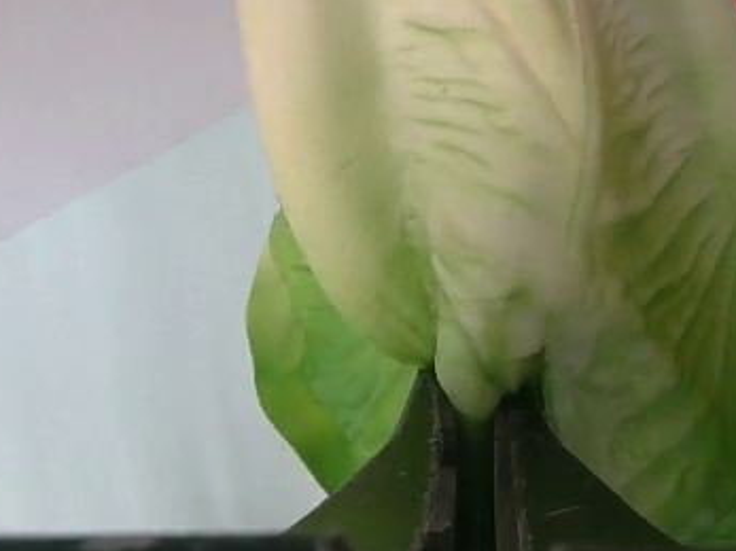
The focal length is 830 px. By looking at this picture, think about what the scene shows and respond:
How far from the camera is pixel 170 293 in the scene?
1.887ft

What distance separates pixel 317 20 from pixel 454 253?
0.04 m

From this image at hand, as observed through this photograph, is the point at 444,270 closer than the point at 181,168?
Yes

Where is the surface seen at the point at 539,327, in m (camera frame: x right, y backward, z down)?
(0.025, -0.120, 0.008)

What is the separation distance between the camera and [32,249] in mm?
677

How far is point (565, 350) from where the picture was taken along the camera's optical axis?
0.12 meters

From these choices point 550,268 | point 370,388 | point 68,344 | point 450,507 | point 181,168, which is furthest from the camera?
point 68,344

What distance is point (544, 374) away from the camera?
0.12 metres

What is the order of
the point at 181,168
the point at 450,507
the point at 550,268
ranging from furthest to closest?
the point at 181,168
the point at 550,268
the point at 450,507

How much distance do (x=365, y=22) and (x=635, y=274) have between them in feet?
0.18

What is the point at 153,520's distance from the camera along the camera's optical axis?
58.6cm

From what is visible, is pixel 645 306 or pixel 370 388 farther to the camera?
pixel 370 388

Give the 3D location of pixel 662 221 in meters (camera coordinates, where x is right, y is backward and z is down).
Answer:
(0.046, -0.126, -0.009)

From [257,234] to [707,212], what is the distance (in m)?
0.41

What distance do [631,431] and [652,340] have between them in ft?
0.05

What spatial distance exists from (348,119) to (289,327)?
0.162 ft

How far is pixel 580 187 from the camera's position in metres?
0.12

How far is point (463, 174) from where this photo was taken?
4.74 inches

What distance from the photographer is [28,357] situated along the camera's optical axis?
68.9 centimetres

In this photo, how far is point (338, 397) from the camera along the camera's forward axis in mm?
155

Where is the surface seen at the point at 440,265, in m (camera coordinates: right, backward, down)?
(0.010, -0.121, -0.002)

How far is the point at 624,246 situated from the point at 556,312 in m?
0.01

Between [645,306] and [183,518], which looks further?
[183,518]
